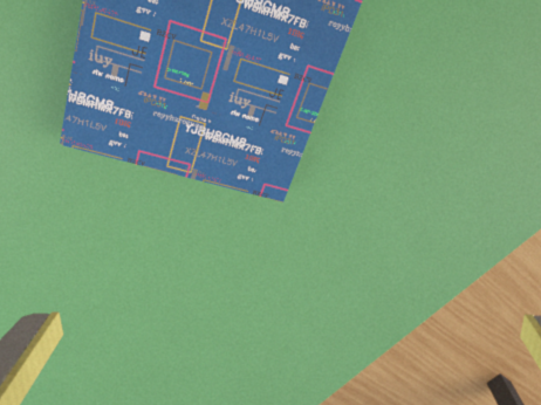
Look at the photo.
Query: Is the fingertip distance to the book at pixel <205, 86> shorter than 50 centimeters? Yes or no?
Result: yes
Query: How much does the wrist need to advance for the fingertips to be even with the spot at pixel <56, 306>? Tell me briefly.
Result: 21.8 centimeters.
Query: Give me the in-plane correction for aiming the gripper at the spot at pixel <144, 337>. Answer in a sentence.
Result: Move 9.8 centimeters left and 16.6 centimeters down to align with the spot at pixel <144, 337>.
Query: I need to line up with the spot at pixel <398, 303>. How far sideways? Tell me briefly.
Result: Roughly 7.3 centimeters right for the spot at pixel <398, 303>.
Query: Does the TCP fall short of the spot at pixel <398, 303> after 55 centimeters along its heading? Yes or no?
Result: no
Query: how much further forward from the jaw tips to the spot at pixel <144, 337>
Answer in a sentence.
Result: That'd be 22.7 centimeters.
Query: In which direction and by how much should the end effector translate sideways to align with the spot at pixel <56, 306>? Tell me briefly.
Result: Something like 14.8 centimeters left.
